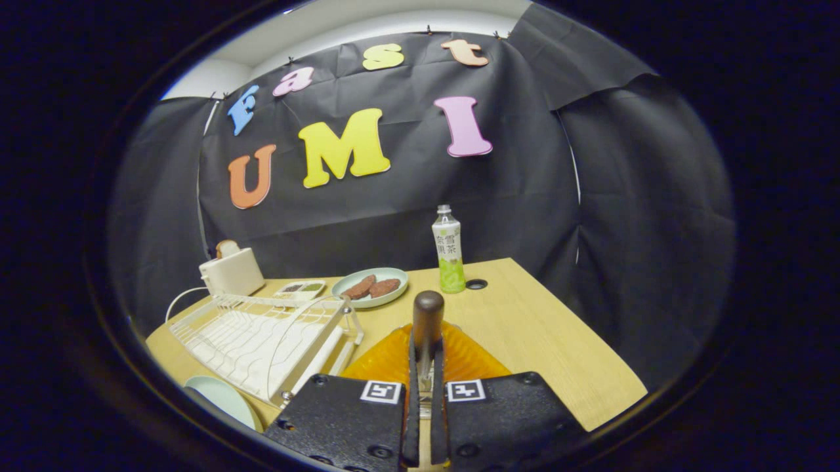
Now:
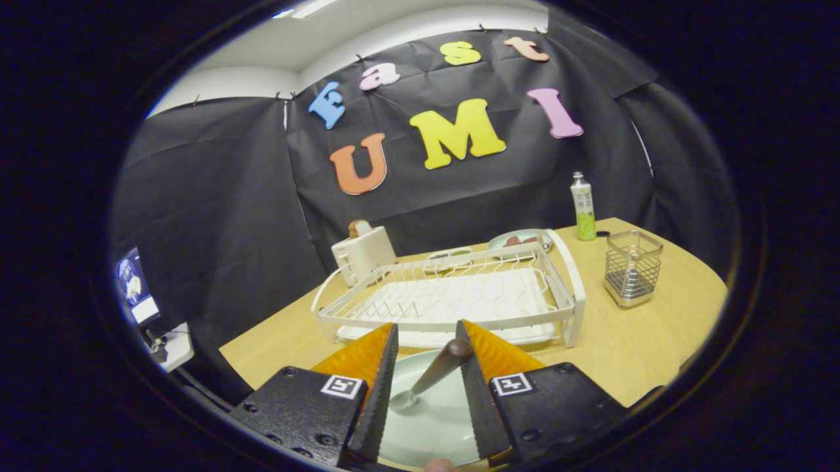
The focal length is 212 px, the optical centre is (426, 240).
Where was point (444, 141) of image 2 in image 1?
[326, 157]
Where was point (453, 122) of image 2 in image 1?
[339, 135]
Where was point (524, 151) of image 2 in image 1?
[410, 172]
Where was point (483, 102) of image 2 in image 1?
[378, 113]
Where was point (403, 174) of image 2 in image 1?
[284, 190]
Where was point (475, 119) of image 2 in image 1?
[363, 133]
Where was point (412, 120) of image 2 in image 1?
[301, 132]
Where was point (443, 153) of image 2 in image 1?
[323, 171]
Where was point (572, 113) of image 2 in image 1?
[485, 126]
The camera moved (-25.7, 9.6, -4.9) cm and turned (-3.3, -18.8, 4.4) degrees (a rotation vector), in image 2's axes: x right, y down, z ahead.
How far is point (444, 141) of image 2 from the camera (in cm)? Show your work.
Match in image 1: (326, 157)
Lens distortion: too large to triangulate
Depth by eye ≈ 80.6 cm
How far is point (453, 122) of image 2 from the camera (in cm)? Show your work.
Match in image 1: (339, 135)
Lens distortion: too large to triangulate
Depth by eye ≈ 77.1 cm
